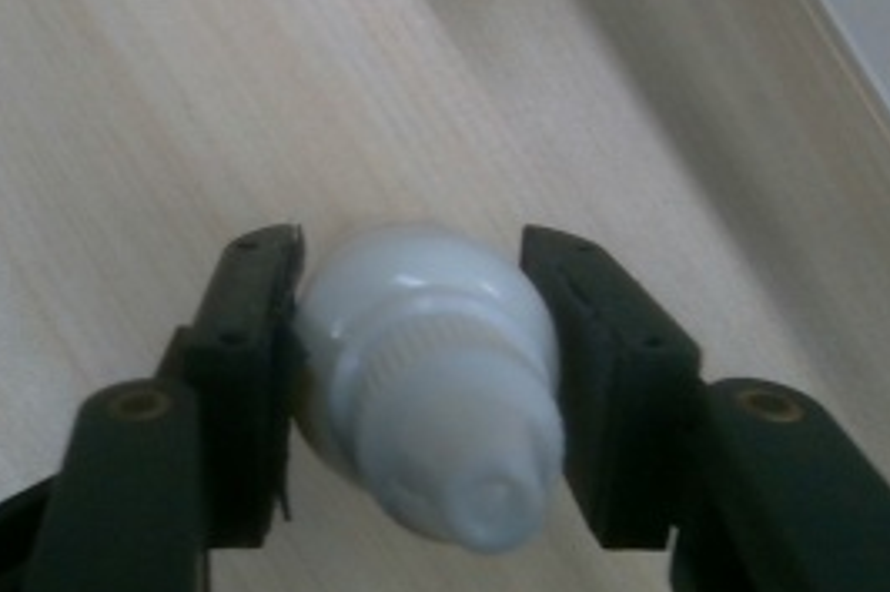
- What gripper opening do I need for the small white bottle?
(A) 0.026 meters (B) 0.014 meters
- A
